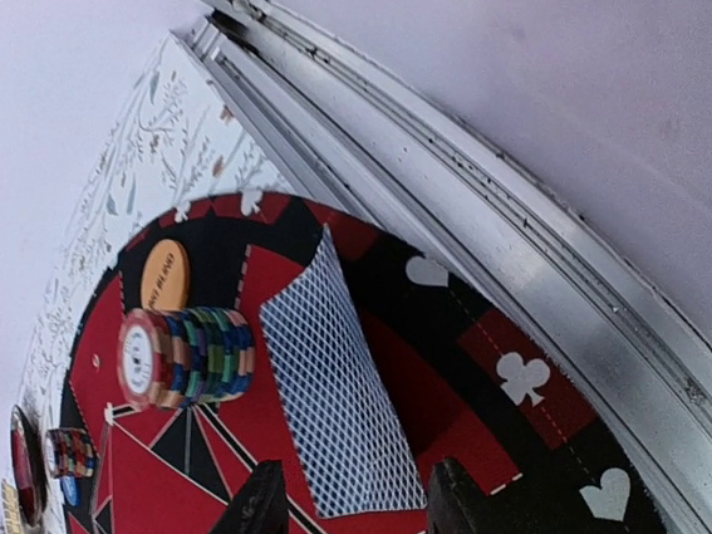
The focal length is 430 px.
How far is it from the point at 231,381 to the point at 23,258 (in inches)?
14.21

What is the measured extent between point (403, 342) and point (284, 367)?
0.157ft

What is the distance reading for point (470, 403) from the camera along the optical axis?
0.112 meters

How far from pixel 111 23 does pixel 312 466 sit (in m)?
0.343

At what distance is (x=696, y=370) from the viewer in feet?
0.371

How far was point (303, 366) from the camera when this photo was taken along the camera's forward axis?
0.144m

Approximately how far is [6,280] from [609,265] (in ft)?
1.698

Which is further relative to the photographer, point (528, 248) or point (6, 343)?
point (6, 343)

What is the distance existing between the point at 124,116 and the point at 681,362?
39.9 cm

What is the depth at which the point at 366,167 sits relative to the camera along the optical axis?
0.177 m

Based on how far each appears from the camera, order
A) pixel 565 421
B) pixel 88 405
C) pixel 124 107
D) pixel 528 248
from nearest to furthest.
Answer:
pixel 565 421, pixel 528 248, pixel 88 405, pixel 124 107

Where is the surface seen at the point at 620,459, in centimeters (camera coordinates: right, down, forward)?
(6.6, 4.8, 8.5)

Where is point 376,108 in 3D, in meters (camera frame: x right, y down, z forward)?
(0.011, -0.083, 0.214)

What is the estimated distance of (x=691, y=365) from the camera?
0.115 m

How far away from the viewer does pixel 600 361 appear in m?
0.135

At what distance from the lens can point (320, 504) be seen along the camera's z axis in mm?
132

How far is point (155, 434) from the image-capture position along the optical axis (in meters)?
0.206

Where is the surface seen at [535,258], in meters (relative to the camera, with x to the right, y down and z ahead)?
(0.070, -0.003, 0.156)

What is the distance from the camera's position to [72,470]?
248mm

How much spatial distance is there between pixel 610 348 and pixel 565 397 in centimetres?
5.3

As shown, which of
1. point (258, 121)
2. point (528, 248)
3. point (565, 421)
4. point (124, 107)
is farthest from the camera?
point (124, 107)

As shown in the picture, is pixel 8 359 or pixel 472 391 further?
pixel 8 359

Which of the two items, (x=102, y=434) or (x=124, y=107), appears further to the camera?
(x=124, y=107)
